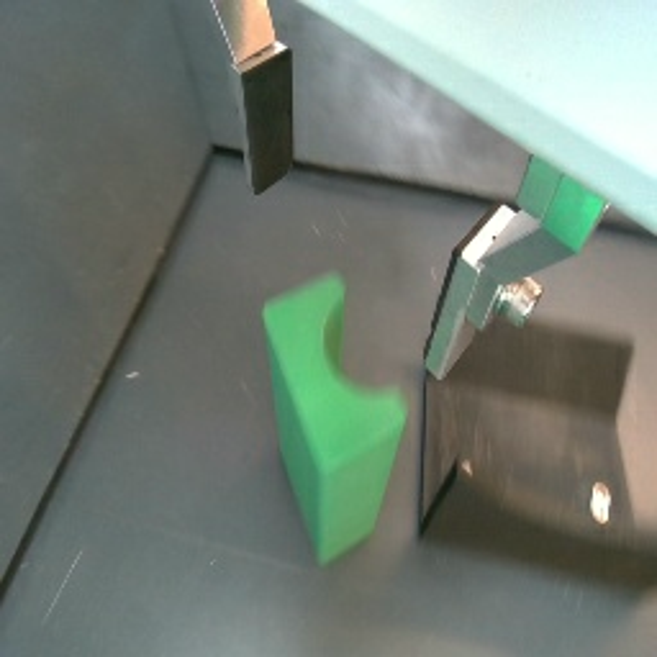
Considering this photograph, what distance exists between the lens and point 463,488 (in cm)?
17.3

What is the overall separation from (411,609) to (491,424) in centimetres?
9.7

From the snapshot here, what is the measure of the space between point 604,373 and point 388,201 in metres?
0.19

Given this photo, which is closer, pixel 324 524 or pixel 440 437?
pixel 324 524

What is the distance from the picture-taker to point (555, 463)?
239 mm

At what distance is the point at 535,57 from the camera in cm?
6.3

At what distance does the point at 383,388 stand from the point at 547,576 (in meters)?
0.12

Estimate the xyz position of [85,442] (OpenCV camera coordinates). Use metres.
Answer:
(-0.145, 0.052, 0.246)

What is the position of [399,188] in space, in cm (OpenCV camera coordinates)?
(7.0, -9.6, 35.9)

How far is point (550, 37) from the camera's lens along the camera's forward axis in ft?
0.20

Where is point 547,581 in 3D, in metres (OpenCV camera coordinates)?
(0.123, 0.102, 0.216)

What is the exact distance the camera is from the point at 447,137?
340 millimetres

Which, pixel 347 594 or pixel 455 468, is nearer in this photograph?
pixel 455 468

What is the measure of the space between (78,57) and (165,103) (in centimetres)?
6.9

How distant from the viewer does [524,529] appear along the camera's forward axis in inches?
7.30

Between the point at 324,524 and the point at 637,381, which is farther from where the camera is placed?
the point at 637,381

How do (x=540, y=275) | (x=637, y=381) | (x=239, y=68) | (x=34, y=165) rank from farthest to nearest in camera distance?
(x=540, y=275) → (x=637, y=381) → (x=34, y=165) → (x=239, y=68)

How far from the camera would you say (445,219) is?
34.2 centimetres

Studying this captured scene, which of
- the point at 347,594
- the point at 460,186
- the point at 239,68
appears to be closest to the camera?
the point at 239,68

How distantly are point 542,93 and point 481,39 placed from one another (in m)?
0.01

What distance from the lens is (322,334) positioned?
0.532ft

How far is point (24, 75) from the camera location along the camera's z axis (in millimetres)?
247

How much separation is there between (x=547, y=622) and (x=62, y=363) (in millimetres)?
294
